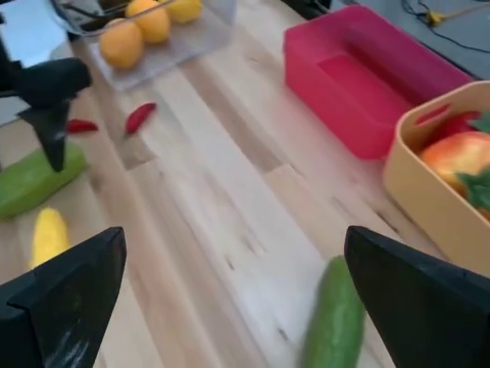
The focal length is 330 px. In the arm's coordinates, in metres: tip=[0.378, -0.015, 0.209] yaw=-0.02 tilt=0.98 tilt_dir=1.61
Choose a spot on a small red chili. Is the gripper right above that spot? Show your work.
Small red chili: at (138, 117)
Going straight down, the gripper lands at: (241, 350)
Gap right in the picture ≈ -0.115 m
Gap up in the picture ≈ 0.268 m
Picture right, in the arm's axes = (cos(yaw), sin(yaw)) = (cos(-0.02), sin(-0.02)) = (1.000, -0.020)
Picture up, in the arm's axes = (-sin(yaw), cos(yaw)) = (0.020, 1.000)
Move = gap right × picture right + gap up × picture up = -0.115 × (1.000, -0.020) + 0.268 × (0.020, 1.000) = (-0.110, 0.270) m
Target = tip + move = (0.378, -0.015) + (-0.110, 0.270) = (0.268, 0.255) m
Distance to move = √((-0.110)² + 0.270²) = 0.292 m
Lined up (within 0.02 m)? 0.292 ≥ 0.02, so no
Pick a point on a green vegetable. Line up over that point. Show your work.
Green vegetable: at (334, 340)
Going straight down, the gripper lands at: (241, 350)
Gap right in the picture ≈ 0.069 m
Gap up in the picture ≈ 0.000 m
Picture right, in the arm's axes = (cos(yaw), sin(yaw)) = (cos(-0.02), sin(-0.02)) = (1.000, -0.020)
Picture up, in the arm's axes = (-sin(yaw), cos(yaw)) = (0.020, 1.000)
Move = gap right × picture right + gap up × picture up = 0.069 × (1.000, -0.020) + 0.000 × (0.020, 1.000) = (0.069, -0.001) m
Target = tip + move = (0.378, -0.015) + (0.069, -0.001) = (0.447, -0.016) m
Distance to move = √(0.069² + (-0.001)²) = 0.069 m
Already lined up (within 0.02 m)? 0.069 ≥ 0.02, so no
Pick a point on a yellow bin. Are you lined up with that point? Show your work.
Yellow bin: at (474, 245)
Going straight down, the gripper lands at: (241, 350)
Gap right in the picture ≈ 0.197 m
Gap up in the picture ≈ 0.070 m
Picture right, in the arm's axes = (cos(yaw), sin(yaw)) = (cos(-0.02), sin(-0.02)) = (1.000, -0.020)
Picture up, in the arm's axes = (-sin(yaw), cos(yaw)) = (0.020, 1.000)
Move = gap right × picture right + gap up × picture up = 0.197 × (1.000, -0.020) + 0.070 × (0.020, 1.000) = (0.198, 0.066) m
Target = tip + move = (0.378, -0.015) + (0.198, 0.066) = (0.576, 0.051) m
Distance to move = √(0.198² + 0.066²) = 0.209 m
Lined up (within 0.02 m)? 0.209 ≥ 0.02, so no
